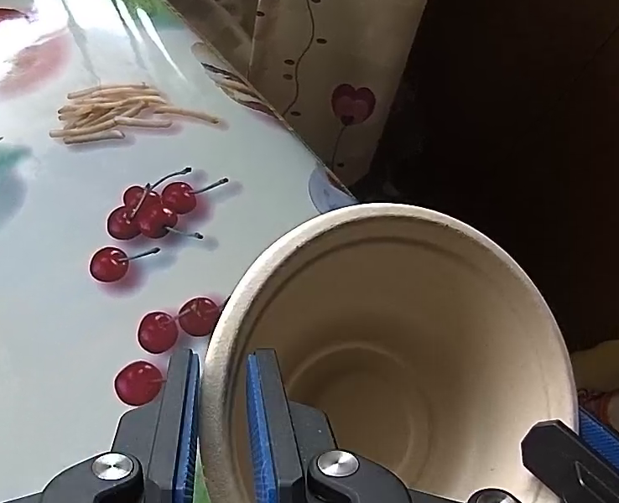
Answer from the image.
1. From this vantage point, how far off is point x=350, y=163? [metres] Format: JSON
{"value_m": 0.525}
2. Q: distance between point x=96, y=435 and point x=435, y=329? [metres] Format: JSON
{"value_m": 0.135}
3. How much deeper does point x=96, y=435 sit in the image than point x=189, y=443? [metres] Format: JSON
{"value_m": 0.095}
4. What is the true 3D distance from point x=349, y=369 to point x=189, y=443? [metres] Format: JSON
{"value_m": 0.103}
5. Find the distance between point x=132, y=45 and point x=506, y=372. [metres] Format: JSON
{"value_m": 0.283}
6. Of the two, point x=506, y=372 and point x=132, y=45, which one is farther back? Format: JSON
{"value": "point x=132, y=45"}
